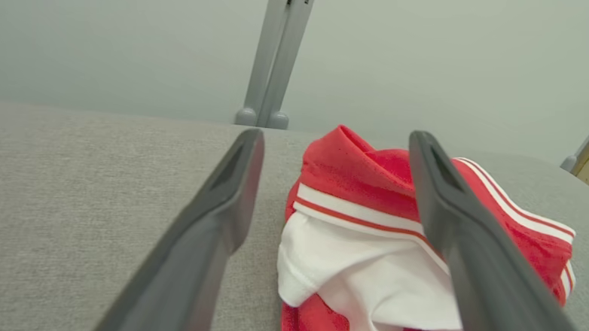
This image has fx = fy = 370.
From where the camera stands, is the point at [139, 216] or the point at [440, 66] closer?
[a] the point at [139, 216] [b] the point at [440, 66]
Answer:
[a] the point at [139, 216]
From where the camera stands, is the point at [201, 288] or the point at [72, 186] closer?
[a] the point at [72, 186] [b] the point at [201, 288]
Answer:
[b] the point at [201, 288]
